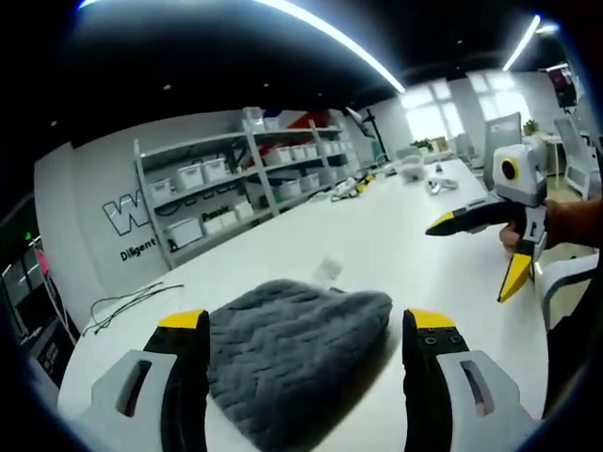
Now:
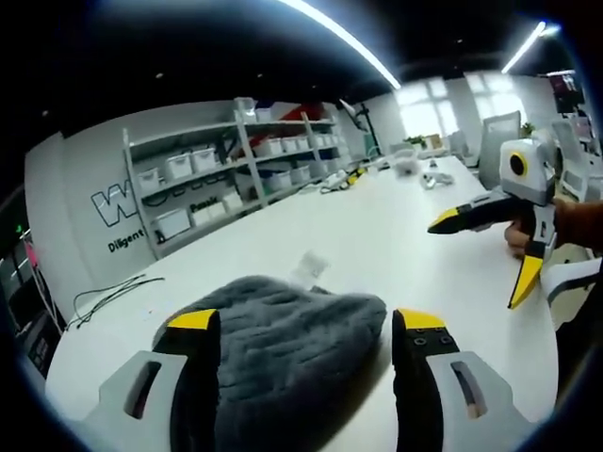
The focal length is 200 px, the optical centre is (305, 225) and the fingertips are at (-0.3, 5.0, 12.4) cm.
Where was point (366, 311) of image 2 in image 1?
[375, 304]
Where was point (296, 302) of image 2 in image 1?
[317, 300]
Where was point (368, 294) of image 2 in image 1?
[376, 291]
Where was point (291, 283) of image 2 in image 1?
[312, 285]
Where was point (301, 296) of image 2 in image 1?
[321, 295]
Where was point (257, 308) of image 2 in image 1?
[284, 306]
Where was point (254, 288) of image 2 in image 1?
[281, 290]
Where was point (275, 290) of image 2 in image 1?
[299, 291]
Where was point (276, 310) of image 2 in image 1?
[301, 307]
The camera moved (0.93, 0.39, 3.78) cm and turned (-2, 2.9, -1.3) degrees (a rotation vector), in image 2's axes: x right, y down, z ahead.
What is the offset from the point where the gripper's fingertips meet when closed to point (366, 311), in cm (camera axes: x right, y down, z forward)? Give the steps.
Match in image 1: (375, 304)
Lens distortion: too large to triangulate
Depth: about 13.5 cm
Right of the camera: about 4.6 cm
Down from the camera: about 6.4 cm
Offset = (right, down, depth) - fingertips = (4.6, 6.4, 13.5) - (-0.3, 5.0, 12.4) = (4.9, 1.4, 1.1) cm
Would closing now pinch that exact spot? maybe
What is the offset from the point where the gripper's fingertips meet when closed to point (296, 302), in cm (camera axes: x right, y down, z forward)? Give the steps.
Match in image 1: (317, 300)
Lens distortion: small
With the camera's turn undone = (317, 300) rotated by (2, -2.9, 1.3) degrees = (305, 292)
Parallax in y = 292 - 302 = -10 px
Pixels from centre = 292 - 225 = 67 px
Depth = (focal length * move down - pixels from centre * move ahead) / parallax = (200 * 0.39 - 67 * 3.78) / (-10) = (78 - 253.26) / (-10) = -175.26 / (-10) = 17.5 cm
Right of the camera: about -0.8 cm
Down from the camera: about 7.2 cm
Offset = (right, down, depth) - fingertips = (-0.8, 7.2, 17.5) - (-0.3, 5.0, 12.4) = (-0.5, 2.2, 5.1) cm
Would closing now pinch that exact spot? no
